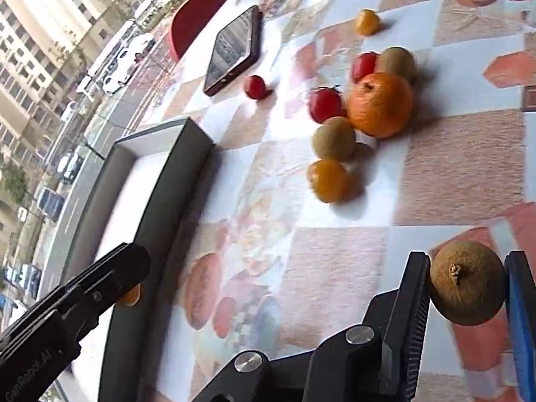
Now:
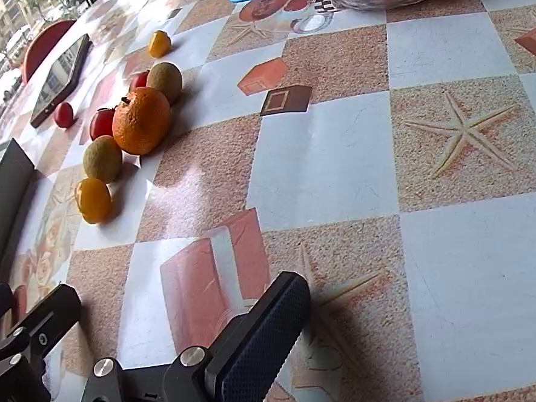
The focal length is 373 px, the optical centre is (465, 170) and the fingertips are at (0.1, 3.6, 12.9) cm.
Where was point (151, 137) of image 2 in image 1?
[398, 123]
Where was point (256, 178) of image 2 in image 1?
[531, 173]
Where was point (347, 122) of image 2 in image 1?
out of view
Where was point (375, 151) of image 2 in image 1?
out of view
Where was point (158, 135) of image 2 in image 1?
[404, 121]
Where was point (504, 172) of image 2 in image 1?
out of view
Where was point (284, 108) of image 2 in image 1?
out of view
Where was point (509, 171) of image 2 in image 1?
out of view
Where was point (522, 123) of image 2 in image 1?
out of view
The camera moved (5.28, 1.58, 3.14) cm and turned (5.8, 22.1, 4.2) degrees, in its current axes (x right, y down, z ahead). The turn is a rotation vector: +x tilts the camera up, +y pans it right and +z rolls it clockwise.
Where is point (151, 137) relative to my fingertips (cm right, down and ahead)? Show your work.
Match in image 1: (398, 123)
Lens distortion: too large to triangulate
Depth by eye ≈ 14.3 cm
Right of the camera ≈ -16.4 cm
Down from the camera ≈ -1.7 cm
Offset = (right, down, depth) − fingertips = (-16.4, -1.7, 14.3) − (0.1, 3.6, 12.9) = (-16.5, -5.3, 1.4) cm
Would the fingertips close on that exact spot? no
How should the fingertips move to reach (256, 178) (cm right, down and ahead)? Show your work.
Match in image 1: (531, 173)
Lens distortion: too large to triangulate
Depth by eye ≈ 14.1 cm
Right of the camera ≈ -8.9 cm
Down from the camera ≈ 0.3 cm
Offset = (right, down, depth) − fingertips = (-8.9, 0.3, 14.1) − (0.1, 3.6, 12.9) = (-9.0, -3.3, 1.2) cm
Would the fingertips close on that exact spot? no
